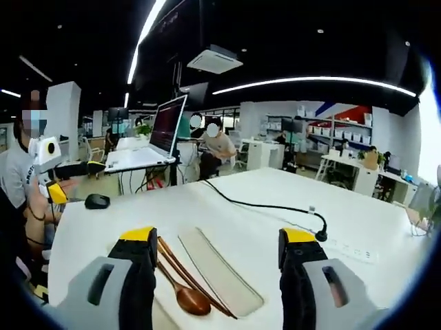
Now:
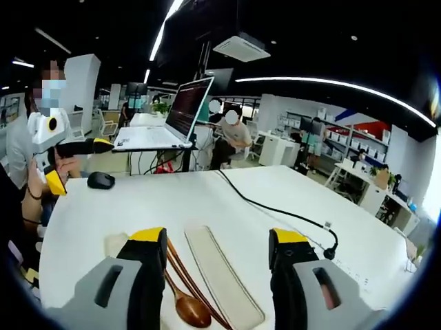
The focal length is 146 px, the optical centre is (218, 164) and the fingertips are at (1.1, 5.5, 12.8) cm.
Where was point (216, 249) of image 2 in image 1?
[209, 246]
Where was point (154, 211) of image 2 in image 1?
[148, 222]
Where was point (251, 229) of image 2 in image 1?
[240, 225]
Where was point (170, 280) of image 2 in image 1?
[168, 275]
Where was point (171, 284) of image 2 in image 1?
[170, 279]
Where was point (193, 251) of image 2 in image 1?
[187, 250]
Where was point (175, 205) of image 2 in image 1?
[167, 215]
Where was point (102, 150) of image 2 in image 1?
[96, 171]
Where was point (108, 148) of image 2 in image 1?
[101, 168]
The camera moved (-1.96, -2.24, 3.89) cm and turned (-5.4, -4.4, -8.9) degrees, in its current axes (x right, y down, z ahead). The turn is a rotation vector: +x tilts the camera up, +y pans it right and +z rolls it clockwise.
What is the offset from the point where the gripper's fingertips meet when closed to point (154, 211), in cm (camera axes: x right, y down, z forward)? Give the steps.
In image 1: (148, 222)
Lens distortion: too large to triangulate
Depth ≈ 31.3 cm
Right of the camera ≈ -15.2 cm
Down from the camera ≈ 11.3 cm
From the fingertips = (right, down, depth) − fingertips = (-15.2, 11.3, 31.3) − (1.1, 5.5, 12.8) = (-16.3, 5.8, 18.5) cm
Is that point where the fingertips would close? no
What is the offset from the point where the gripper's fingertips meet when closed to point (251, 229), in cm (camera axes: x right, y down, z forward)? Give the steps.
In image 1: (240, 225)
Lens distortion: small
Without the rotation = (240, 225) rotated by (5.4, 4.4, 8.9) degrees = (242, 213)
Disparity in y = 213 − 229 = -16 px
Pixels from centre = 213 − 164 = 49 px
Depth = (focal length × move down − pixels from centre × move ahead) / disparity = (146 × (-2.24) − 49 × 3.89) / (-16) = (-327.04 − 190.61) / (-16) = -517.65 / (-16) = 32.4 cm
Right of the camera ≈ 8.3 cm
Down from the camera ≈ 16.1 cm
From the fingertips = (right, down, depth) − fingertips = (8.3, 16.1, 32.4) − (1.1, 5.5, 12.8) = (7.2, 10.6, 19.6) cm
Is that point where the fingertips would close? no
